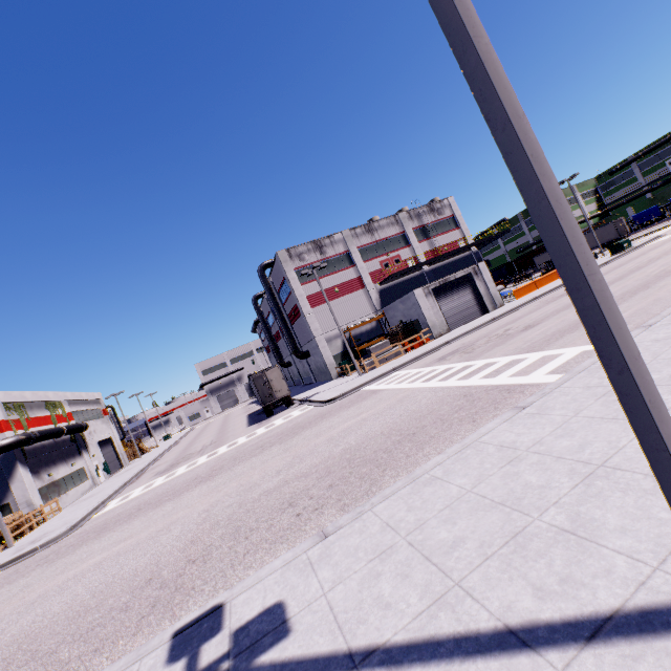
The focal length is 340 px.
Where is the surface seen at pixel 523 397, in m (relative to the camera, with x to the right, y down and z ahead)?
(4.93, 1.63, 8.79)

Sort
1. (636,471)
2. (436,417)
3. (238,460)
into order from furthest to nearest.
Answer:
(238,460), (436,417), (636,471)

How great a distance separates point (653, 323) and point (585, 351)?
5.64 ft

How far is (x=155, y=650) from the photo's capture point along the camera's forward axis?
15.9 feet

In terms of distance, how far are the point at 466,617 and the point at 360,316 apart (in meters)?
34.7

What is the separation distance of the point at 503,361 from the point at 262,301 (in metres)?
46.1

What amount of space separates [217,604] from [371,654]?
3.09m

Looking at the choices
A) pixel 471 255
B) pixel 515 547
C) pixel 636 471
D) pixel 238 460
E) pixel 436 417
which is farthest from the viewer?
pixel 471 255

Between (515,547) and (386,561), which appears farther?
(386,561)

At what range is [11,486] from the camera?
25.6 meters

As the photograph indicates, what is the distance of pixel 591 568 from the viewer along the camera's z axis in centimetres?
321

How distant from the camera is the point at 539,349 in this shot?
1274cm

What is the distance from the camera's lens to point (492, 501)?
4809 millimetres

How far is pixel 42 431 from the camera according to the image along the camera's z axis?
94.4 ft

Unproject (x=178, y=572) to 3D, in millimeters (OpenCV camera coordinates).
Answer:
(-3544, 5369, 7586)

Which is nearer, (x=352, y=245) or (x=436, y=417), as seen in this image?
(x=436, y=417)

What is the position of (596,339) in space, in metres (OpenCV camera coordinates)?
(1.96, 0.03, 2.52)

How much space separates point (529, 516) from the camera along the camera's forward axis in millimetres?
4211

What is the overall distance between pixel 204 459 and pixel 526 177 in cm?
2408

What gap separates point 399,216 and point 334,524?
4011cm

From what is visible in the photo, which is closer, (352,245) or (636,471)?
(636,471)

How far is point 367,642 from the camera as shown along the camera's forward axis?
11.4 ft

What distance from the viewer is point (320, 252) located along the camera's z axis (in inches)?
1473
